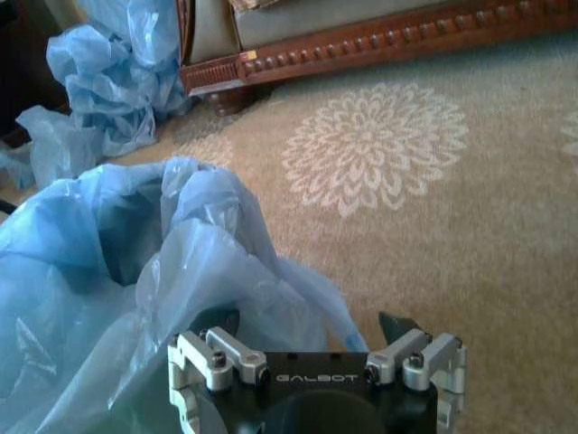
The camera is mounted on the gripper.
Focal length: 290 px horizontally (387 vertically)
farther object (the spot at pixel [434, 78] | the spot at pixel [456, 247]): spot at pixel [434, 78]
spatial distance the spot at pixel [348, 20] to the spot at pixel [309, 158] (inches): 11.8
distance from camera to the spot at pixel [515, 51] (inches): 30.3
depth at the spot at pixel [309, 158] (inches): 30.0
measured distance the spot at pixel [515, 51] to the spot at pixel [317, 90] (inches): 21.6
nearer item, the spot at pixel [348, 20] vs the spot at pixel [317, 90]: spot at pixel [348, 20]
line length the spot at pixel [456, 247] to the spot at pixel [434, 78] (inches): 19.1
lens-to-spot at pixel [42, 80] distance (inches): 69.0
